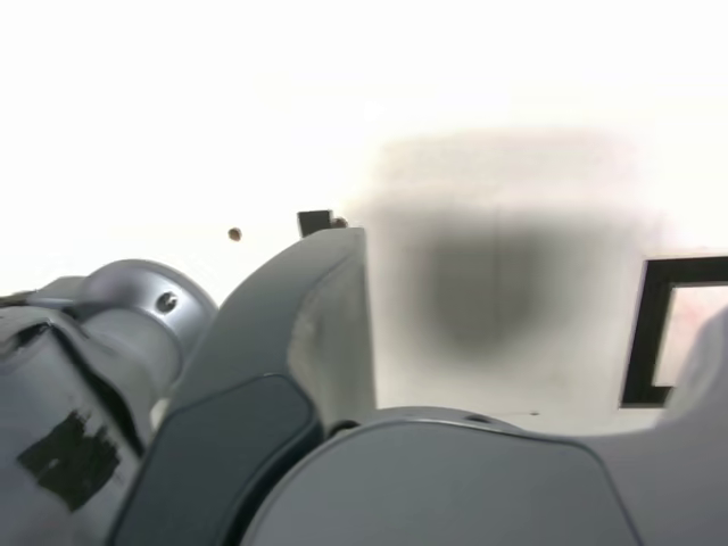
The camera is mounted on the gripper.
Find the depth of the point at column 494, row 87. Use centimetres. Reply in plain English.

Around 21.4 cm.

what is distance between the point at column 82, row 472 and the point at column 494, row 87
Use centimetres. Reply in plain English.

The distance is about 26.3 cm.

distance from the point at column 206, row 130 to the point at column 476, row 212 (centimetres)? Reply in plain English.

My estimate is 15.2 cm.

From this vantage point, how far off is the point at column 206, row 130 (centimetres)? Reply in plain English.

Roughly 23.9 cm from the viewpoint.

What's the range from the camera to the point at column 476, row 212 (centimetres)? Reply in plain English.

It's about 24.1 cm away.

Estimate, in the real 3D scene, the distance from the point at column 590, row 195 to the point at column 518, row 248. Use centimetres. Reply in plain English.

It's about 4.5 cm.

